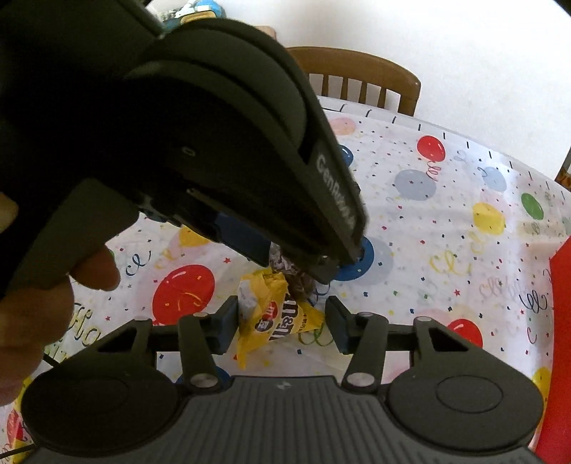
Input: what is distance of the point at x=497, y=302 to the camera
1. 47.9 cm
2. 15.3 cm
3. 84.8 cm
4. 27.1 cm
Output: 2
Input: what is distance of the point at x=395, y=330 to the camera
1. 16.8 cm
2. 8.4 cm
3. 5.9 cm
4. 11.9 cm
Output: 2
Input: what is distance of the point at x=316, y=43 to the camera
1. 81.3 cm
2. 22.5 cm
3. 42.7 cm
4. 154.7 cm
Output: 1
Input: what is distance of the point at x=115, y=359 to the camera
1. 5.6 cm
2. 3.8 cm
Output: 1
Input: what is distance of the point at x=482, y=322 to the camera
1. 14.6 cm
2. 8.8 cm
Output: 1
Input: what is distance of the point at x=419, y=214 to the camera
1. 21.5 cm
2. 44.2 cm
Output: 1
